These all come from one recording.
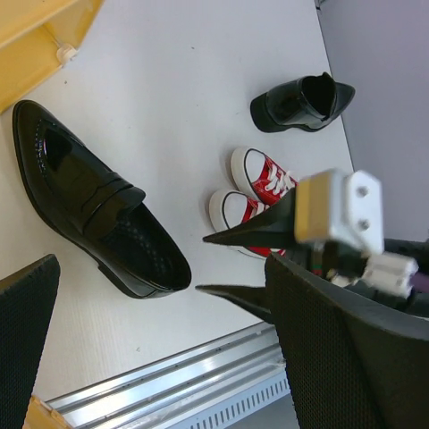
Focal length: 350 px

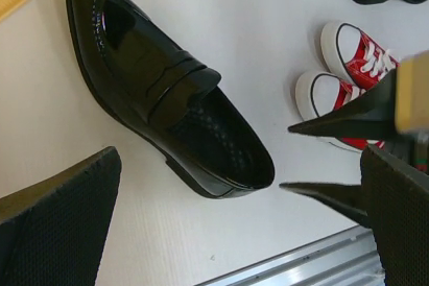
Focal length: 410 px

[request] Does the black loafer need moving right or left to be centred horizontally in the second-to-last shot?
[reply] right
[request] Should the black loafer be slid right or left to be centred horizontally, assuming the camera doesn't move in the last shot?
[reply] right
